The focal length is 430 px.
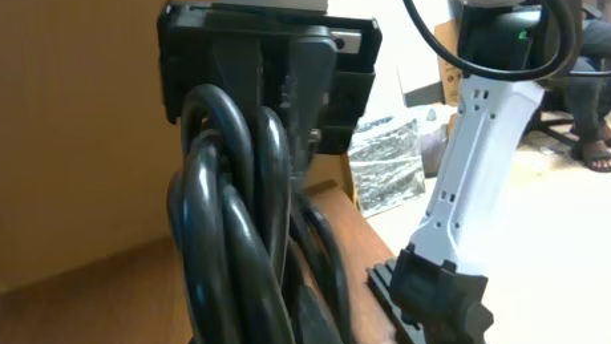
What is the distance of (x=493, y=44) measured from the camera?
16.56 inches

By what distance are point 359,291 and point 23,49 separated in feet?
2.427

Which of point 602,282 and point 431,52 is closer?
point 602,282

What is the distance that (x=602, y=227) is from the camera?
196.8 cm

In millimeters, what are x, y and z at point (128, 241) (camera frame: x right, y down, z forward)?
(-402, 156, 958)

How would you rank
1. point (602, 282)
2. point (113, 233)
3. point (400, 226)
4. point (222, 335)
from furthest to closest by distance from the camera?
1. point (400, 226)
2. point (602, 282)
3. point (113, 233)
4. point (222, 335)

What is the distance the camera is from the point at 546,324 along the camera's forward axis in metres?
1.609

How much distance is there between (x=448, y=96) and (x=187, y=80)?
111.60 inches

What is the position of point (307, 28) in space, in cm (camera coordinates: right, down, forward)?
(0.1, -6.3, 18.8)

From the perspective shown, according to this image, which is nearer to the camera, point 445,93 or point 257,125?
point 257,125

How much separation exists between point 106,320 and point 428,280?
59.2 cm

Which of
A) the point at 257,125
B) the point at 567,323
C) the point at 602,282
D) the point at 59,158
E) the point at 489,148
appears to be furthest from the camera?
the point at 602,282

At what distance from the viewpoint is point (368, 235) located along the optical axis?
2.616 ft

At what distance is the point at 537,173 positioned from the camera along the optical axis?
8.000ft

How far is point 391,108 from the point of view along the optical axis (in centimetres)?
257.1

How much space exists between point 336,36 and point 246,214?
0.471ft

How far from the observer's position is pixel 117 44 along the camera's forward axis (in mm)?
796

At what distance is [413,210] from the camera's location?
7.821 ft

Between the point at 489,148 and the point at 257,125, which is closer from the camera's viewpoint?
the point at 257,125

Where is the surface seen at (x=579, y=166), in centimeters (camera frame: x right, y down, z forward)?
(147.2, -3.1, 240.6)

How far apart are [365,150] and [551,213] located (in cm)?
92.5

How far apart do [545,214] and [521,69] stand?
1985 millimetres

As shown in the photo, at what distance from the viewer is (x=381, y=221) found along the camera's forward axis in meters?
2.368
